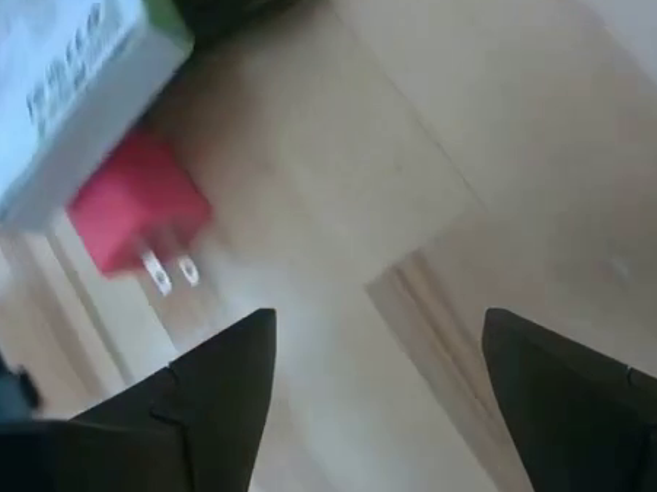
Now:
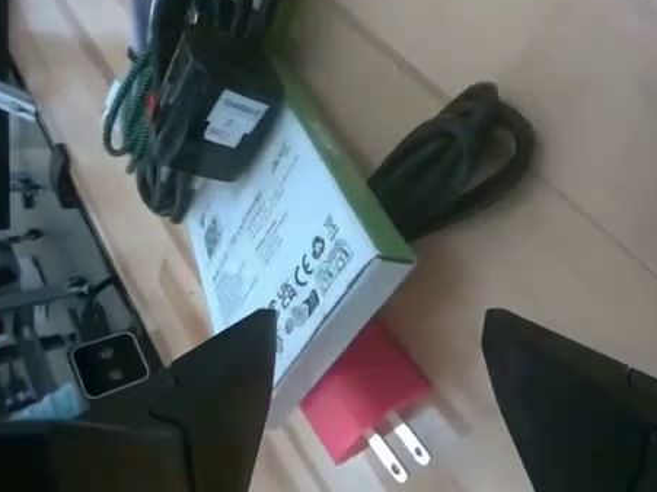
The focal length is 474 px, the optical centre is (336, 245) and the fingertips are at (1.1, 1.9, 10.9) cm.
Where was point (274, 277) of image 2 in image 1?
[45, 57]
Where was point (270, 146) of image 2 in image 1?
out of view
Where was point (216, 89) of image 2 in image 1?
out of view
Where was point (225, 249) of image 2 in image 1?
out of view
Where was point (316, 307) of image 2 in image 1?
[82, 84]
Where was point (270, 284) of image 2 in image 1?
[40, 66]
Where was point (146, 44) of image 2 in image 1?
out of view
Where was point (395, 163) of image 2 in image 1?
out of view
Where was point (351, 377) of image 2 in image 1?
[124, 179]
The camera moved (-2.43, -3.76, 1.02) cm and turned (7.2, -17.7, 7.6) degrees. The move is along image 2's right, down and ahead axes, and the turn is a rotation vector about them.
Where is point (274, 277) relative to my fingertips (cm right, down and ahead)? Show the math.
Match in image 1: (45, 57)
Lens distortion: small
With the camera's turn undone = (45, 57) rotated by (-7.2, 17.7, -7.6) degrees = (211, 166)
Parallax in y = 166 - 277 = -111 px
Pixels from centre = 166 - 245 = -79 px
Depth = (focal length × move down - pixels from centre × move ahead) / parallax = (474 × (-3.76) - (-79) × 1.02) / (-111) = (-1782.24 - (-80.58)) / (-111) = -1701.66 / (-111) = 15.3 cm
Right of the camera = (x - centre x) × depth / focal length = (274 - 336) × 15.3 / 474 = -2.0 cm
Down from the camera = (y - centre y) × depth / focal length = (277 - 245) × 15.3 / 474 = 1.0 cm
Offset = (right, down, depth) - fingertips = (-2.0, 1.0, 15.3) - (1.1, 1.9, 10.9) = (-3.1, -0.9, 4.4) cm
If I closed now, would that point be between the fingertips? no
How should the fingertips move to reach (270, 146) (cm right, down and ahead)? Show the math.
Match in image 1: out of view, so can't triangulate
Depth ≈ 16.4 cm
Right of the camera = (x - centre x) × depth / focal length = (270 - 336) × 16.4 / 474 = -2.3 cm
Down from the camera = (y - centre y) × depth / focal length = (146 - 245) × 16.4 / 474 = -3.4 cm
Offset = (right, down, depth) - fingertips = (-2.3, -3.4, 16.4) - (1.1, 1.9, 10.9) = (-3.4, -5.3, 5.5) cm
If I closed now, would that point be between the fingertips? no
